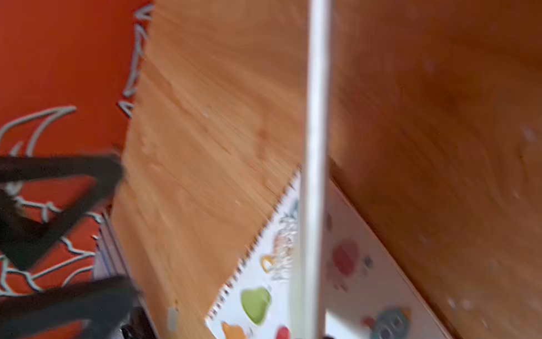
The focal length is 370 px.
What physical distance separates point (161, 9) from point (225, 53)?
19.3cm

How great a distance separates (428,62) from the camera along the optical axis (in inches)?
8.03

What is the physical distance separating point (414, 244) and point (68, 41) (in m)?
0.544

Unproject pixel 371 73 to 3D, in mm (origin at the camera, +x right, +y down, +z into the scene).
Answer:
(67, -60, 237)

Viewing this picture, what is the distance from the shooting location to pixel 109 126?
633 millimetres

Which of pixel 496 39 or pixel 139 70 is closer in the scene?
pixel 496 39

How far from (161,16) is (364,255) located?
42.8cm

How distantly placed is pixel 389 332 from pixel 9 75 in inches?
22.31

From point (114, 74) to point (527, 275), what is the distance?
0.593m

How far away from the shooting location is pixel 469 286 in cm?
18.6

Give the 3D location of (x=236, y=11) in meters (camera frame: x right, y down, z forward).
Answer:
(-0.032, -0.147, 0.371)

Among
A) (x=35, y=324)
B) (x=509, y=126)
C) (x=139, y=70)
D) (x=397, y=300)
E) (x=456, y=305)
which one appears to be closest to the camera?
(x=35, y=324)

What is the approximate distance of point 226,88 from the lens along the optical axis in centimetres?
38.4

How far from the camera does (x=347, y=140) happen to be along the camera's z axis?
0.831ft

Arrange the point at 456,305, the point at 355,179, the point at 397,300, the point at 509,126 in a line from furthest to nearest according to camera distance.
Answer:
the point at 355,179 → the point at 397,300 → the point at 456,305 → the point at 509,126

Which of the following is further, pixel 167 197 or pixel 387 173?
pixel 167 197

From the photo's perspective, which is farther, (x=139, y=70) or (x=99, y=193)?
(x=139, y=70)

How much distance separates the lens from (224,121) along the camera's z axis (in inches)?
15.13

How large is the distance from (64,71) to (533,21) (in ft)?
1.927

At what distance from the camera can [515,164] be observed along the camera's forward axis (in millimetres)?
168

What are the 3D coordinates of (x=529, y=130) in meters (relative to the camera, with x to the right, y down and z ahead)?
(0.123, -0.017, 0.163)

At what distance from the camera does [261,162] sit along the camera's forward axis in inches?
13.11

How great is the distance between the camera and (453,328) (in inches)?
7.56
